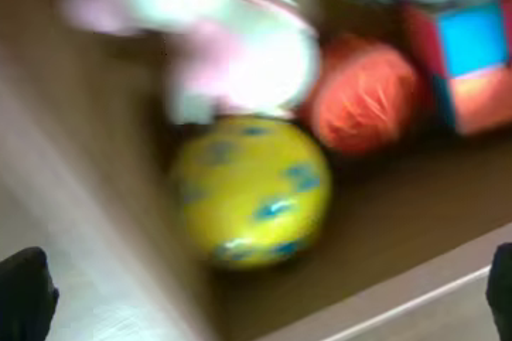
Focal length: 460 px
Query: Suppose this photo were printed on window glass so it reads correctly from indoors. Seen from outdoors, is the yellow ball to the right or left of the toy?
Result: right
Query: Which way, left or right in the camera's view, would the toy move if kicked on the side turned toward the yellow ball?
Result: right
